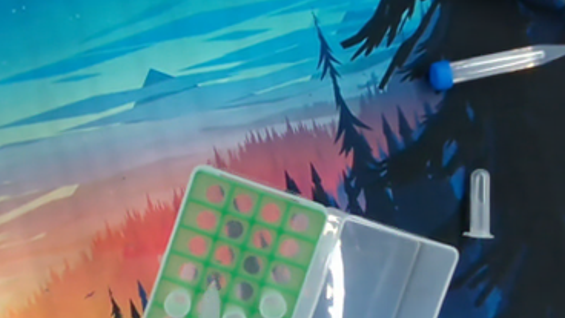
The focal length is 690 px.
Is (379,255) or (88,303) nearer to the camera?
(379,255)

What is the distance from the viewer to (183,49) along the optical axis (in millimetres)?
545

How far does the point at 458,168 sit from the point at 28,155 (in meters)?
0.34

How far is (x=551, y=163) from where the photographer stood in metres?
0.57

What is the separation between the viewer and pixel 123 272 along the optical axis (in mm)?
549

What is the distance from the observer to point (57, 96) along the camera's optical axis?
1.769 ft

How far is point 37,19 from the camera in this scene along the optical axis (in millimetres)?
535

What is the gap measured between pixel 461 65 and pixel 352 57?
0.08 meters

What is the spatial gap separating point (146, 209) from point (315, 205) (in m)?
0.18

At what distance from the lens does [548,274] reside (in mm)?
573

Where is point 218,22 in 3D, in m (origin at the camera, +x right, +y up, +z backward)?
(-0.050, 0.108, -0.545)

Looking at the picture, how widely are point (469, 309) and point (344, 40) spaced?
0.23 metres

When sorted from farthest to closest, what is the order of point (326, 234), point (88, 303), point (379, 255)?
point (88, 303) → point (379, 255) → point (326, 234)

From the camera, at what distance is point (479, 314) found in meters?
0.57

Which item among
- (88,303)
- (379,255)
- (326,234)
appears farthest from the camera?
(88,303)

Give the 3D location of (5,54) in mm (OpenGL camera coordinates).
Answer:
(-220, 83, -535)

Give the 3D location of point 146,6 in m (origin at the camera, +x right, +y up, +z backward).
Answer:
(-0.107, 0.120, -0.541)

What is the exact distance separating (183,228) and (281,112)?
16.7 centimetres

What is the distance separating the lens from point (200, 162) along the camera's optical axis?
549 millimetres

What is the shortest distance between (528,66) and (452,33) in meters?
0.06

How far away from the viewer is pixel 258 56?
549 mm

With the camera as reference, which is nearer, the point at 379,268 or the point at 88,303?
the point at 379,268

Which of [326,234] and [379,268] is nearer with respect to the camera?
[326,234]
